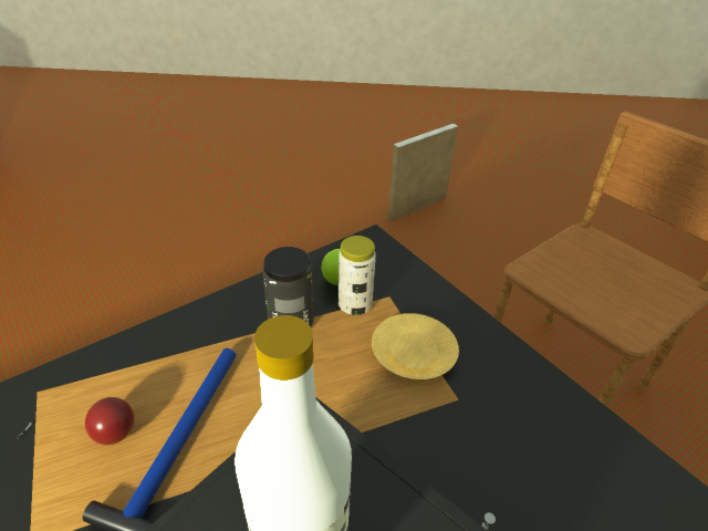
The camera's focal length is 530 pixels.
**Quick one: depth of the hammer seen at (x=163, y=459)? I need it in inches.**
28.2 inches

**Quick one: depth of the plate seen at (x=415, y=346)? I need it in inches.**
36.0 inches

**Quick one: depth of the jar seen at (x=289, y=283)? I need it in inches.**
33.3 inches

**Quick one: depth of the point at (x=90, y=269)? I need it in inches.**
88.8 inches

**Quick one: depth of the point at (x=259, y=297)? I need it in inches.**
39.4 inches

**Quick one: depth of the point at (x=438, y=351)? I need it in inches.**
35.8 inches

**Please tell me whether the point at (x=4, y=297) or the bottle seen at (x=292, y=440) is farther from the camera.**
the point at (x=4, y=297)

